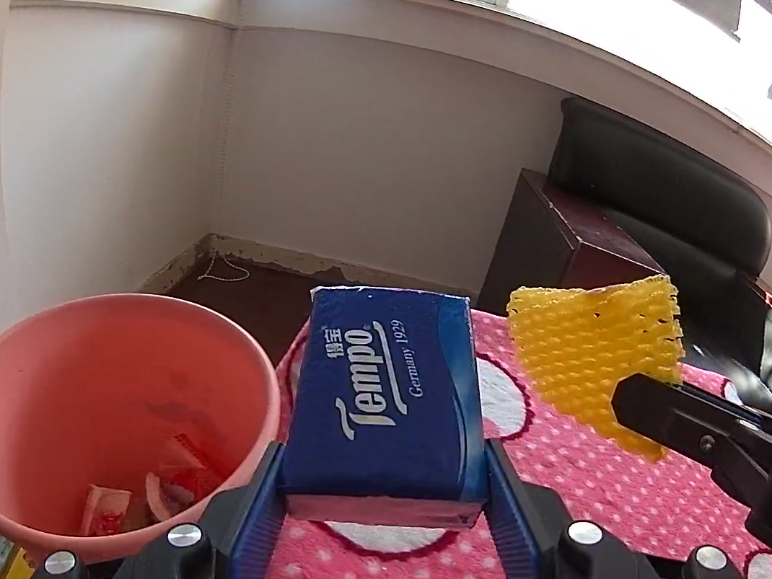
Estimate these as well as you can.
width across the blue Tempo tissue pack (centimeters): 5
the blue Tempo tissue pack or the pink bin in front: blue Tempo tissue pack
